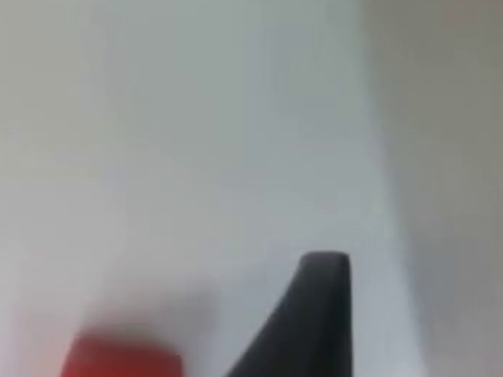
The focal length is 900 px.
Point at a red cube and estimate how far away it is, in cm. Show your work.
Position in the image: (118, 373)
Edges: (62, 368), (182, 368)
Size in the image = 182 - 62 = 120 px
Real size ≈ 3.0 cm
Distance from the camera = focal length × real size / size in the image = 900 × 3.0 / 120 = 22.5 cm
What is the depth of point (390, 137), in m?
0.249
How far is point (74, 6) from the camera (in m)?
0.232
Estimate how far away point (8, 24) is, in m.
0.229
